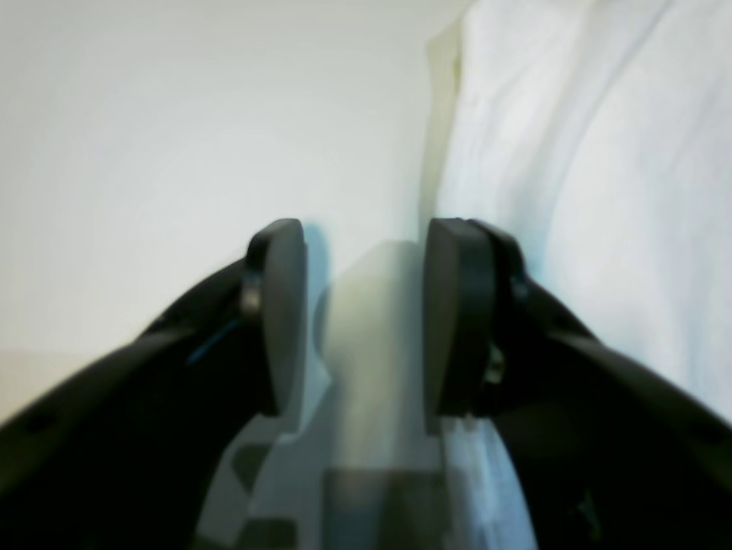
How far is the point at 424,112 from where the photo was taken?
15.2 cm

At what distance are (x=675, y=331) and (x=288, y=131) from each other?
0.13 metres

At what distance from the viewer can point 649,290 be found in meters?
0.13

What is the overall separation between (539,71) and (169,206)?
0.13 metres

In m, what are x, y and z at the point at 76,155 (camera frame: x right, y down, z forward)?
(-0.090, -0.037, 0.145)

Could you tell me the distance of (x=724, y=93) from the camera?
156mm

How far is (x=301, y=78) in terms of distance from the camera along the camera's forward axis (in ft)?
0.50

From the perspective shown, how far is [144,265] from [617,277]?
14.0cm

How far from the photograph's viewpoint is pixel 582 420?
7.2cm

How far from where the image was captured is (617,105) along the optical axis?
0.15m

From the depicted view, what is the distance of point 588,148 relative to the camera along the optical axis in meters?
0.15

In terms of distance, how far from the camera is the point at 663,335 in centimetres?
12.7

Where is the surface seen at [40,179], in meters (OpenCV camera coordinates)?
(-0.100, -0.029, 0.144)

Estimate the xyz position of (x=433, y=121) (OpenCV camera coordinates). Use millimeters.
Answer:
(22, -51, 151)

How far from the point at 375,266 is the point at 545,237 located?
5.2 centimetres

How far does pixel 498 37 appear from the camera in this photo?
0.505 feet

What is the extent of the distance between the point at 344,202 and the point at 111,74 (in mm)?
86

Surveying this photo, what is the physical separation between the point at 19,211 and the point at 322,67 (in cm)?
10.4
